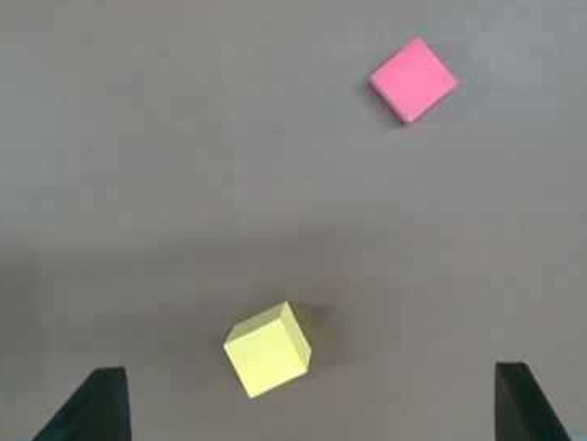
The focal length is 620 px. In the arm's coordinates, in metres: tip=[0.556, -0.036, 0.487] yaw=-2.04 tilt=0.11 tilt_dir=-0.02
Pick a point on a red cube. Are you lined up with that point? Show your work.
Red cube: at (414, 77)
Spot straight below the gripper: (362, 200)
Gap right in the picture ≈ 0.053 m
Gap up in the picture ≈ 0.121 m
Picture right, in the arm's axes = (cos(yaw), sin(yaw)) = (cos(-2.04), sin(-2.04)) = (-0.452, -0.892)
Picture up, in the arm's axes = (-sin(yaw), cos(yaw)) = (0.892, -0.452)
Move = gap right × picture right + gap up × picture up = 0.053 × (-0.452, -0.892) + 0.121 × (0.892, -0.452) = (0.084, -0.102) m
Goal = tip + move = (0.556, -0.036) + (0.084, -0.102) = (0.640, -0.138) m
Distance to move = √(0.084² + (-0.102)²) = 0.132 m
Lined up (within 0.02 m)? 0.132 ≥ 0.02, so no
